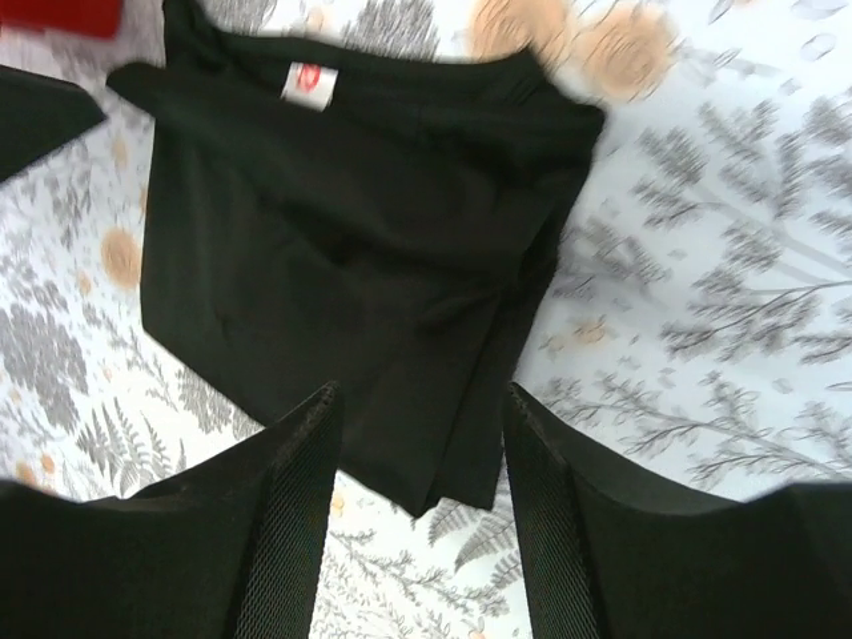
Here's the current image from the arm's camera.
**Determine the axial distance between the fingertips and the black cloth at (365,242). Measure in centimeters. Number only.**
8.9

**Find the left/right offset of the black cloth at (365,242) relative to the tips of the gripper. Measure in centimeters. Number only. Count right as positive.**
-2.5

